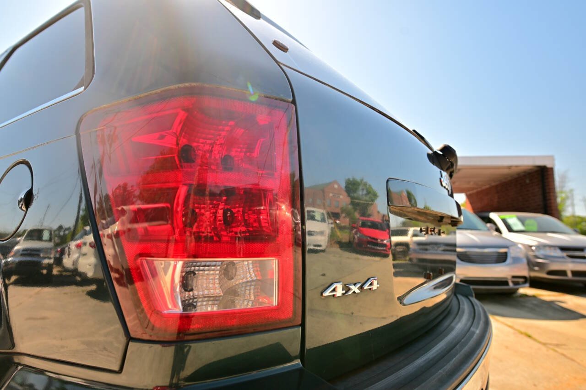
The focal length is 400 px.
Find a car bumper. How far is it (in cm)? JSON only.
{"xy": [436, 354], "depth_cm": 143.7}
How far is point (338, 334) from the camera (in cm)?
116.0
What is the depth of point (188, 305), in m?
0.953
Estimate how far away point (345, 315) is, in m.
1.173
